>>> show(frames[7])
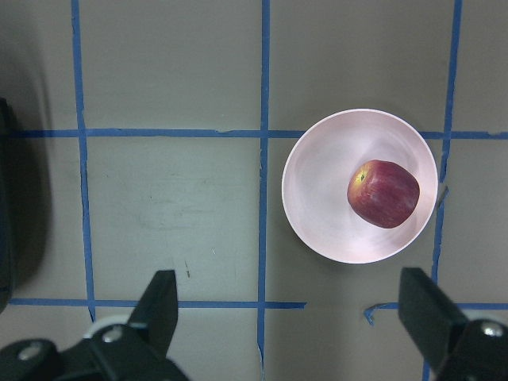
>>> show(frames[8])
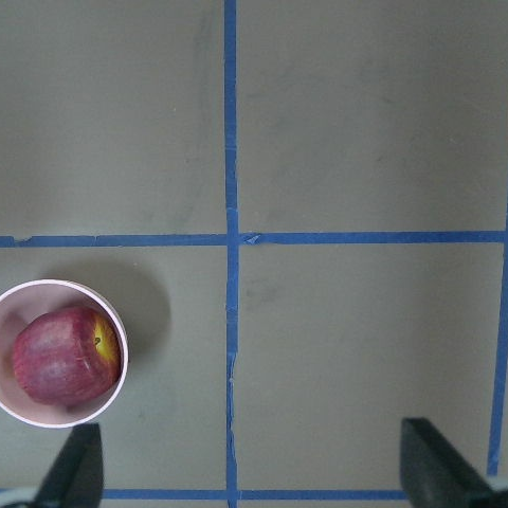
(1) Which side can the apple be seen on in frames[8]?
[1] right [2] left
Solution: 2
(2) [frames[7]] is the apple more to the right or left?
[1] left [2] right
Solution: 2
